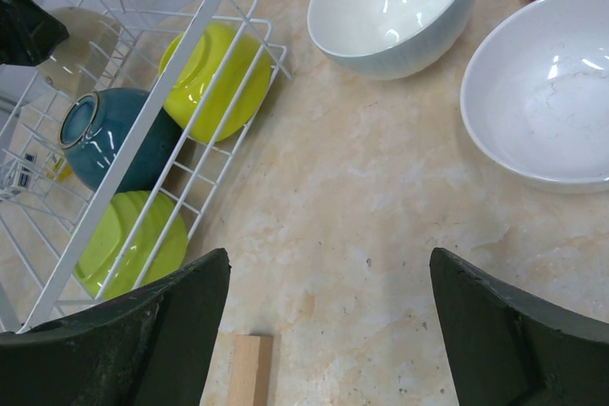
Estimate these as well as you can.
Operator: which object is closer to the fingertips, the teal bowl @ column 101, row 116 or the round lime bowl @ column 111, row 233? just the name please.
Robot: the round lime bowl
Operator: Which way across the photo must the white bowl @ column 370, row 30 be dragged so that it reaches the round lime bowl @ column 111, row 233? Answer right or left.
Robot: left
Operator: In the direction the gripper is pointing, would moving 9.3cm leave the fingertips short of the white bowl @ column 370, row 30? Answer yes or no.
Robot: yes
